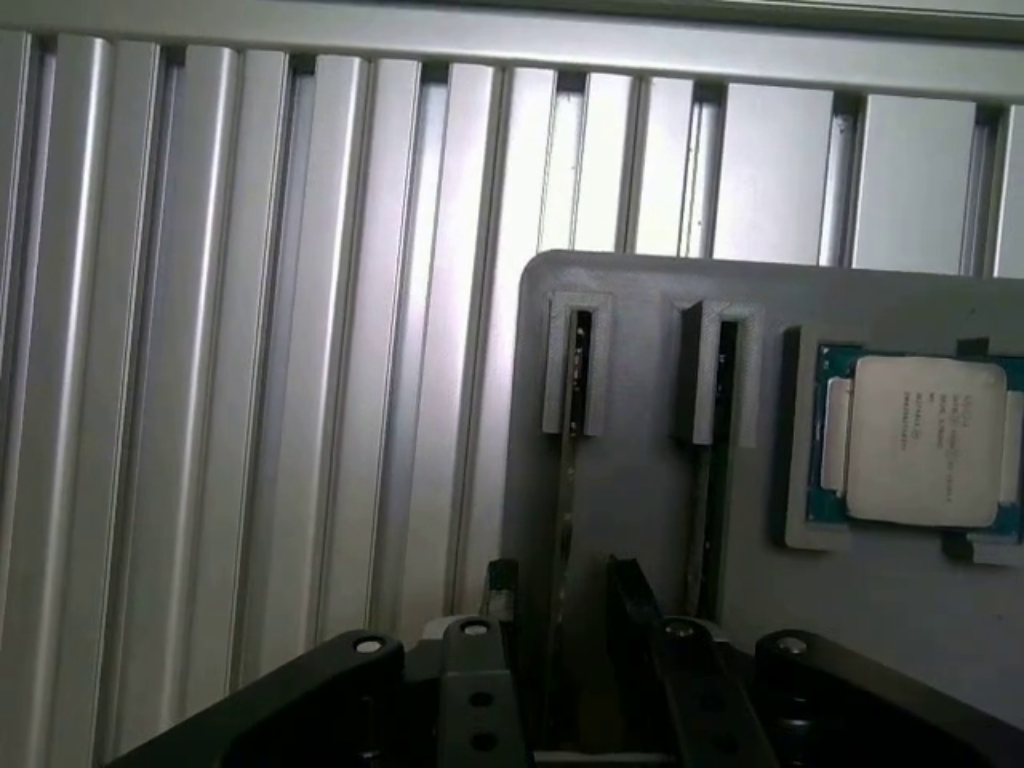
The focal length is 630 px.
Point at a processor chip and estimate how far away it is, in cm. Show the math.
Position in the image: (925, 415)
Edges: (920, 525), (931, 359)
Size in the image = √((931 - 920)² + (525 - 359)²) = 166 px
True size ≈ 4.2 cm
Distance = focal length × true size / size in the image = 630 × 4.2 / 166 = 15.9 cm
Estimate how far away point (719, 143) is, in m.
0.182
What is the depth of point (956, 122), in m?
0.177
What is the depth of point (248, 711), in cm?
8.1
